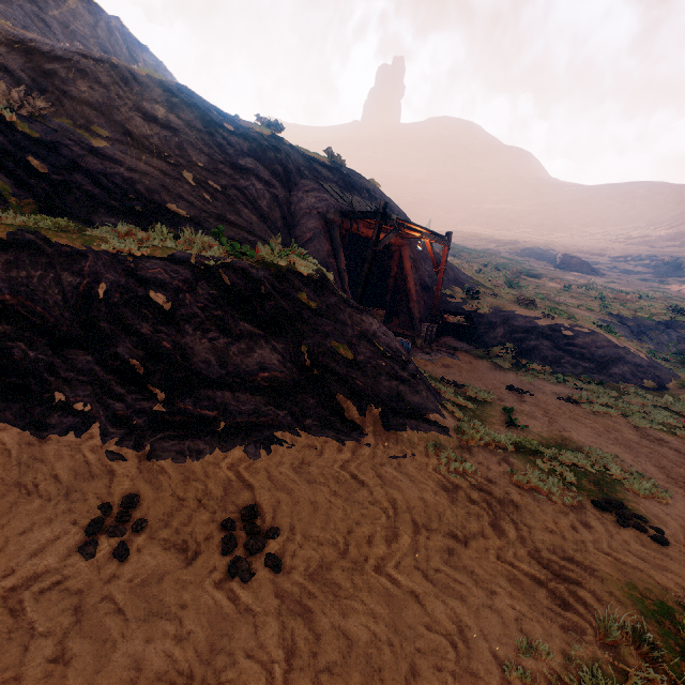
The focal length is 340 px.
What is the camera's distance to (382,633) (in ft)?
8.65

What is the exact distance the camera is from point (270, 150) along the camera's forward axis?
1302 centimetres

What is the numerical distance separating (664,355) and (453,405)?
20.3 m

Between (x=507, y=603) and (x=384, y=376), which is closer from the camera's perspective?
(x=507, y=603)

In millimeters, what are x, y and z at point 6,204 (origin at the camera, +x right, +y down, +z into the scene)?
(-5423, -2223, 5535)

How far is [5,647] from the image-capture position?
7.00 feet

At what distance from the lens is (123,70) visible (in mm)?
10984

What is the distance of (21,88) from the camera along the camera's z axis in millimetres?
7891

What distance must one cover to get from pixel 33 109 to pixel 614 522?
1328 centimetres

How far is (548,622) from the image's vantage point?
9.79 ft

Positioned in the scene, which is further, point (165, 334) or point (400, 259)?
point (400, 259)

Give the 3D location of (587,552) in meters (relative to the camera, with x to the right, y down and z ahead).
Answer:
(2.81, 2.42, 3.94)

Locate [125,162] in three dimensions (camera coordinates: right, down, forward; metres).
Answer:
(-5.42, -4.51, 8.57)

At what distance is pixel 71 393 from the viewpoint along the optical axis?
13.1 feet

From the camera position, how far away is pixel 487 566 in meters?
3.48

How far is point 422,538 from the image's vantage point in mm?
3680

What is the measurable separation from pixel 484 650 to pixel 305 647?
1386 mm

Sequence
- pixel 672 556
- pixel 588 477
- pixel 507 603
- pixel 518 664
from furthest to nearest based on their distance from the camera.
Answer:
pixel 588 477 > pixel 672 556 > pixel 507 603 > pixel 518 664

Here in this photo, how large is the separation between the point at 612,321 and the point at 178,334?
2635 centimetres

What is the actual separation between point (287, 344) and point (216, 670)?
4.13 meters

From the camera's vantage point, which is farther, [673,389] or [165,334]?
[673,389]

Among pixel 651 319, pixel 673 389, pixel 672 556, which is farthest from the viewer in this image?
pixel 651 319

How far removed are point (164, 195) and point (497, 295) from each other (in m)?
17.9
